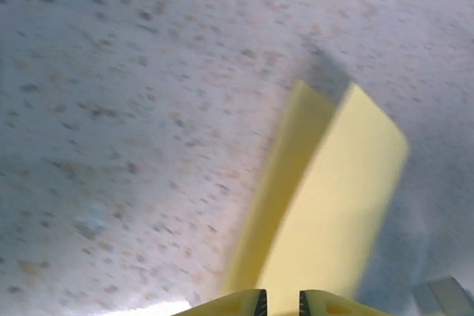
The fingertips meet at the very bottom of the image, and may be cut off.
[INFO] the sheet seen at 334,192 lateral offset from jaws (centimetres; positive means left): -2.3
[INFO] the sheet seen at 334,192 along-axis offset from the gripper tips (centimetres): 7.8
